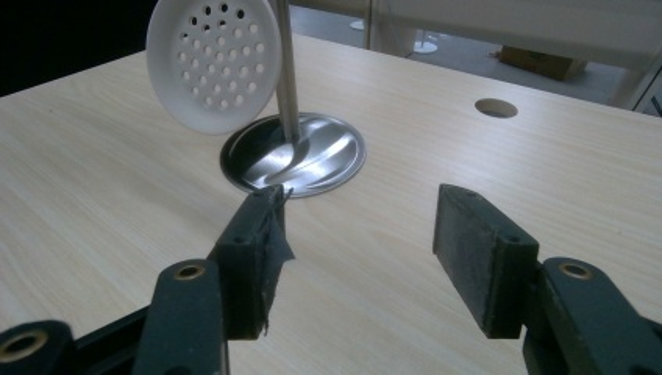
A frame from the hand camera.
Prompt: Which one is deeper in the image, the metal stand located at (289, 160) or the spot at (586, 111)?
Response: The spot at (586, 111) is the more distant one.

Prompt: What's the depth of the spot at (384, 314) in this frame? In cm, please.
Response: The spot at (384, 314) sits about 21.8 centimeters away.

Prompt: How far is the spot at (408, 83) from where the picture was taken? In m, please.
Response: Estimated at 0.465 meters.

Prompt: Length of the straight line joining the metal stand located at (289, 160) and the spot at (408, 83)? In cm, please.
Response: 22.9 centimeters or so.

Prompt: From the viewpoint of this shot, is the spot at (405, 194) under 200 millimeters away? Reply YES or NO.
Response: NO

